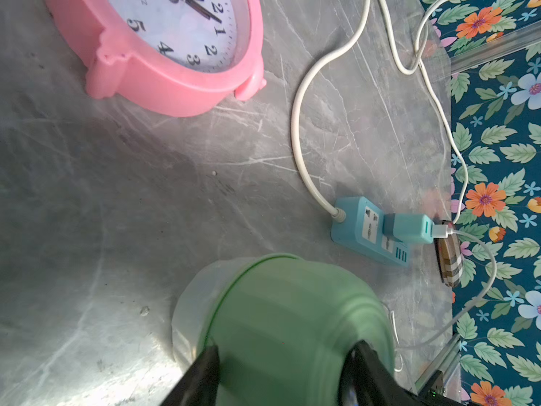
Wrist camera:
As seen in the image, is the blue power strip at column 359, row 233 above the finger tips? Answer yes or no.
yes
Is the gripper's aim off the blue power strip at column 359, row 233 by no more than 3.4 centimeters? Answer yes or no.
no
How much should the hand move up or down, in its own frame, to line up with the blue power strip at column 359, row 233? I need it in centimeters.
4.0 centimeters down
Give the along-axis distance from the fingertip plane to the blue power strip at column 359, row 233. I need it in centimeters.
16.2 centimeters
